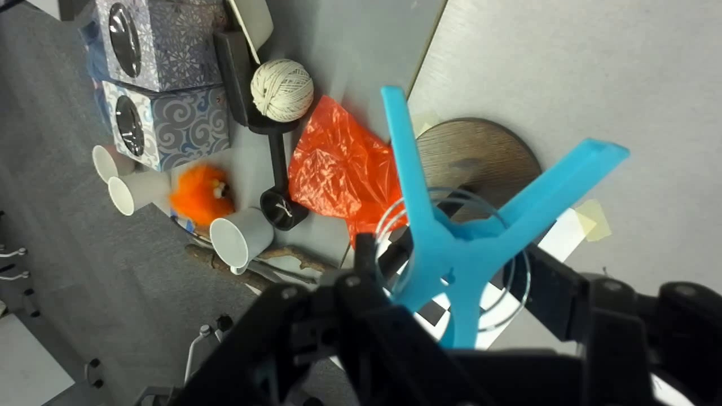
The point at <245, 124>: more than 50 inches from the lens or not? no
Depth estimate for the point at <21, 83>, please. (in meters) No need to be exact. 2.96
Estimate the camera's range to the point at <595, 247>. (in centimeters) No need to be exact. 45
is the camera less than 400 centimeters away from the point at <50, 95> yes
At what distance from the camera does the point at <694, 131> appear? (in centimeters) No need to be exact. 37
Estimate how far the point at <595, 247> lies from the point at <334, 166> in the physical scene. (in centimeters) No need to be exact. 33
